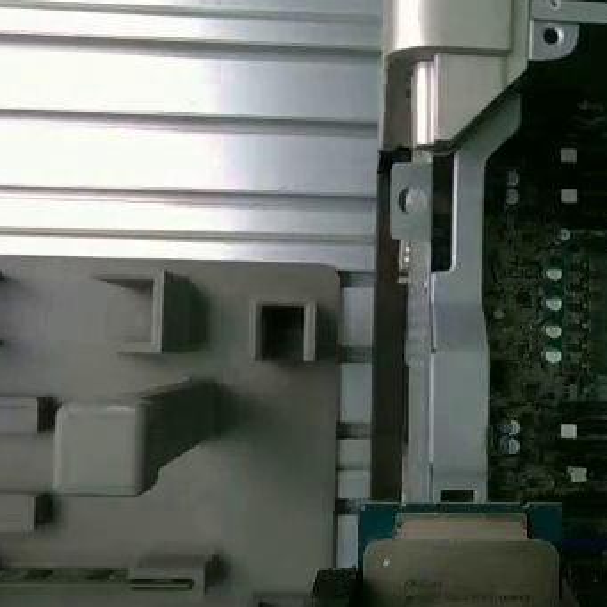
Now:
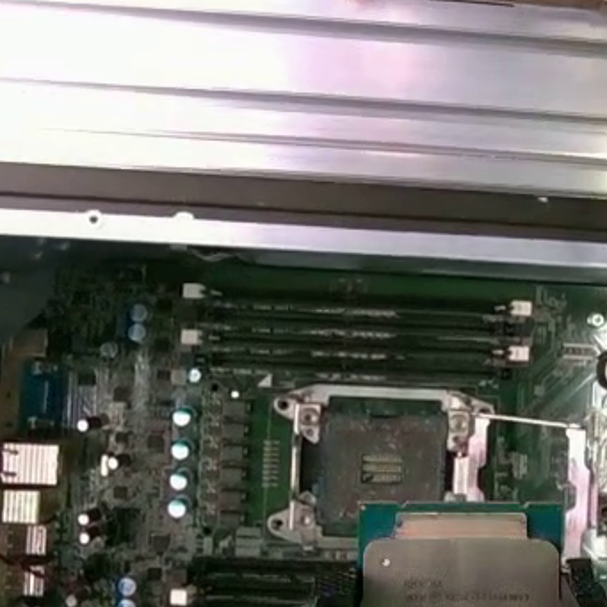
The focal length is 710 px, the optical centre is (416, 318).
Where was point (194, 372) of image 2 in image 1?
[564, 232]
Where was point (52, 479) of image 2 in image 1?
hidden
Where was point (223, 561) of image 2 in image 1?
[588, 405]
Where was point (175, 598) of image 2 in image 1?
[565, 432]
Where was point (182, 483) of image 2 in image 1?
[557, 332]
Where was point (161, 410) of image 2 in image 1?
[527, 269]
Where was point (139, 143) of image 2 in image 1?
hidden
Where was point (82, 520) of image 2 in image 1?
hidden
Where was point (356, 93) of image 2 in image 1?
out of view
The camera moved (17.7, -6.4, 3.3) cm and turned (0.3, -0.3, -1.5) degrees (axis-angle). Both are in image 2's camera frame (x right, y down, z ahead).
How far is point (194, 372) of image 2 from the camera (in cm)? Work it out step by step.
In image 1: (564, 232)
Lens distortion: small
With the camera's turn undone = (564, 232) rotated by (-0.3, 0.3, 1.5) degrees = (570, 240)
Disparity in x = 570 − 194 = 376 px
Pixels from centre = 570 − 416 = 154 px
Depth = (focal length × move right − pixels from centre × move ahead) ÷ disparity = (710 × 17.7 − 154 × 3.3) ÷ 376 = (12567 − 508.2) ÷ 376 = 12058.8 ÷ 376 = 32.1 cm
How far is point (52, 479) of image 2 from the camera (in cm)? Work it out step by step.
In image 1: hidden, so can't triangulate
Depth by eye ≈ 29.5 cm
